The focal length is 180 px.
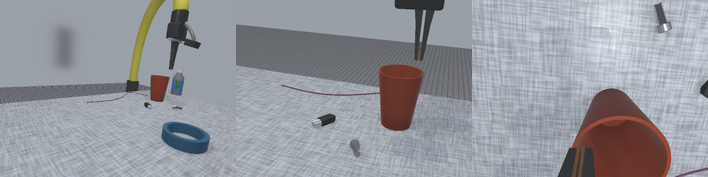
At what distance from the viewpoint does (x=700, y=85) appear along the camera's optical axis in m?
0.232

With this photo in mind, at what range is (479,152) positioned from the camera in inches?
10.94

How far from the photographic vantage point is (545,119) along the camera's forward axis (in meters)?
0.257

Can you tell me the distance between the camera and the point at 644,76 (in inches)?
9.13

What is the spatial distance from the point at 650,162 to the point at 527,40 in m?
0.193

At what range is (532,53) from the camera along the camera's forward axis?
23.0 cm

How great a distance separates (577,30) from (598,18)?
29 millimetres

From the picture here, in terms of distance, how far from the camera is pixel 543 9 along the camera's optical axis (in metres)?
0.214

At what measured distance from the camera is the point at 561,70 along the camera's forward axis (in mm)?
235

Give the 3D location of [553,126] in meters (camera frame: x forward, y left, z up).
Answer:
(0.259, 0.051, -0.053)

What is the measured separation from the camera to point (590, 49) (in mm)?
225

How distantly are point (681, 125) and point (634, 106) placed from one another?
12.0cm

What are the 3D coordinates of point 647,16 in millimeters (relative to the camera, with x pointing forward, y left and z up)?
(211, -68, 85)

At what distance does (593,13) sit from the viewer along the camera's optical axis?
21.3 centimetres

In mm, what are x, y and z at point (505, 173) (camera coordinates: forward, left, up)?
(287, 130, -131)

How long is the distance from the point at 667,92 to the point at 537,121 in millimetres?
181
